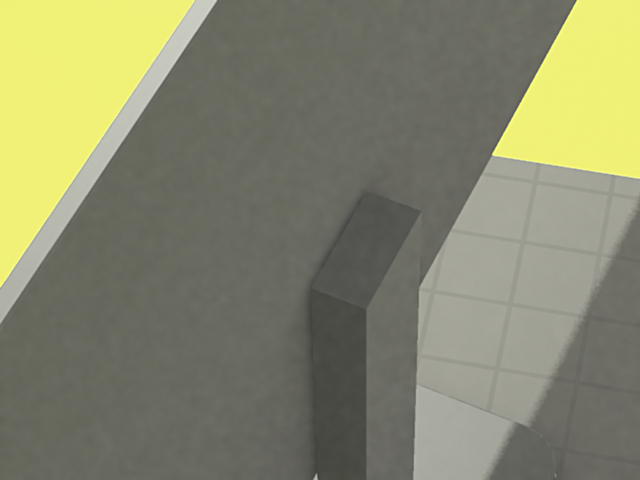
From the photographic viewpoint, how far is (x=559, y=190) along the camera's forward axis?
4.415ft

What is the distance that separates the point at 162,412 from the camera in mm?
848

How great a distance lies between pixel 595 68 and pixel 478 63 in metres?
1.163

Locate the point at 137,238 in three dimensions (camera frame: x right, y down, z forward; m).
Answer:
(-0.059, 0.000, 0.761)

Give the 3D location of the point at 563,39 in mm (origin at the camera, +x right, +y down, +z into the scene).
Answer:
(234, -193, 2272)

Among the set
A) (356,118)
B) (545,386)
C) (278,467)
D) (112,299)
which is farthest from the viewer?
(545,386)

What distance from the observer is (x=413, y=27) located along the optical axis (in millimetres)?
979

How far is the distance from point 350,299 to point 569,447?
1.043 feet

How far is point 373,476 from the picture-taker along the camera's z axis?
1.081 metres

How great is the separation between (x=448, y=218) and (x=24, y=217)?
1051mm

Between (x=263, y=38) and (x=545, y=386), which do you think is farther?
(x=545, y=386)

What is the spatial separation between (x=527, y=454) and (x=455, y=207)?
15.0 cm

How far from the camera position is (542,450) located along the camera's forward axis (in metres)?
1.233

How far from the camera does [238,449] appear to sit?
0.956m

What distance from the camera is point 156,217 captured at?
77.0 centimetres

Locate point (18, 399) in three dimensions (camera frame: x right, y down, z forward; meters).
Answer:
(-0.091, 0.048, 0.714)

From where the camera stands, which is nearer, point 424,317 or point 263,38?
point 263,38

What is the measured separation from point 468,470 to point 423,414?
0.135 feet

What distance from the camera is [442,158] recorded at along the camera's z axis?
3.625 feet

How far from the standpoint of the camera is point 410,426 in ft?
3.666

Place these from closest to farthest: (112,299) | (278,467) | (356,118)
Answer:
1. (112,299)
2. (356,118)
3. (278,467)

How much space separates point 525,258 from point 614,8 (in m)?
1.019
